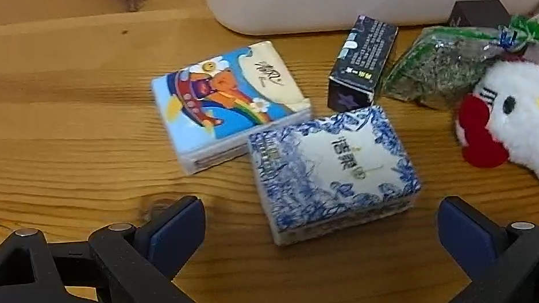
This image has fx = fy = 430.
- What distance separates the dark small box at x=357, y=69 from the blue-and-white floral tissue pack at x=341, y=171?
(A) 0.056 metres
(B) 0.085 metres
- (A) 0.056 metres
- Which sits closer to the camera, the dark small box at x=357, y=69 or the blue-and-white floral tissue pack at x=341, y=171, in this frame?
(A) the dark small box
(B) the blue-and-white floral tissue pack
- (B) the blue-and-white floral tissue pack
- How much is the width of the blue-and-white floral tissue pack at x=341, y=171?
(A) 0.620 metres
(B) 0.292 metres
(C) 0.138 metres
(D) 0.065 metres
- (D) 0.065 metres
